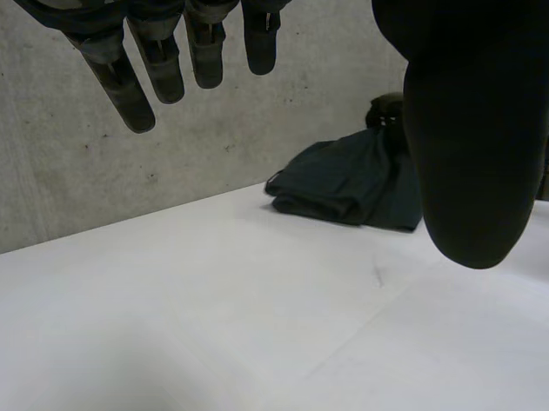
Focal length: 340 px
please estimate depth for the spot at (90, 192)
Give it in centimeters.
63.4 cm from the camera.
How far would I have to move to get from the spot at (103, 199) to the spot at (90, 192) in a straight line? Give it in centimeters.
About 2.6 cm.
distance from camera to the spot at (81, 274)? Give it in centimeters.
Depth: 45.2 cm.
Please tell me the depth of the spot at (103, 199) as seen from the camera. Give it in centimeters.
Approximately 65.2 cm.
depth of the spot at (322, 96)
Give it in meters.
Estimated at 1.044 m.
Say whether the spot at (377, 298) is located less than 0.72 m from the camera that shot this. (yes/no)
yes
